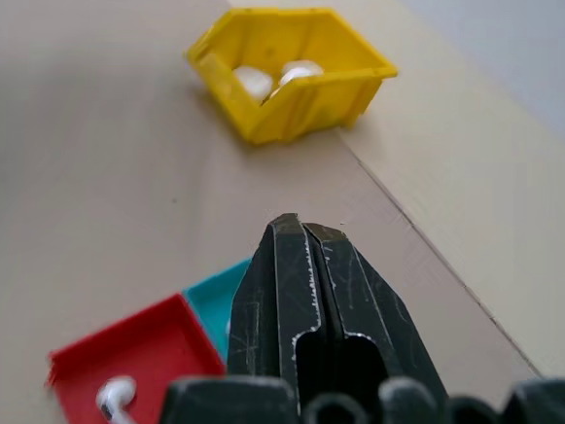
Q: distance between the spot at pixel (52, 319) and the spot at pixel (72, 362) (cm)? About 3.5 cm
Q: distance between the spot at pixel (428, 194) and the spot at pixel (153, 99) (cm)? About 29.7 cm
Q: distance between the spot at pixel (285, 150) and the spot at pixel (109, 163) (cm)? About 16.0 cm
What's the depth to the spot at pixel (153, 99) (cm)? About 36.0 cm
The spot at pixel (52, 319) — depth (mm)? About 220 mm
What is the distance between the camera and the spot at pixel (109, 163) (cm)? About 30.2 cm
